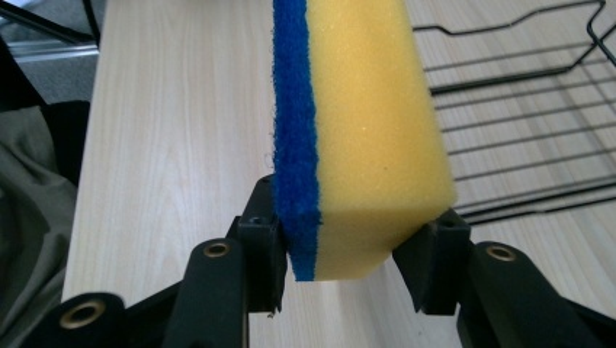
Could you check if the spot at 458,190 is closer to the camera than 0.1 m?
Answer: no
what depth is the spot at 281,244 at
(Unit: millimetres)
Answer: It's 79 mm away.
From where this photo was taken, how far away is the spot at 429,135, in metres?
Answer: The depth is 0.065 m.
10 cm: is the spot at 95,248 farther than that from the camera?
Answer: yes
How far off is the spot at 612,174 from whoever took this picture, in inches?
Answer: Depth: 9.2 in.
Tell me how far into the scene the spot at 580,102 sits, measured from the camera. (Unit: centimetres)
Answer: Looks like 26.1 cm.
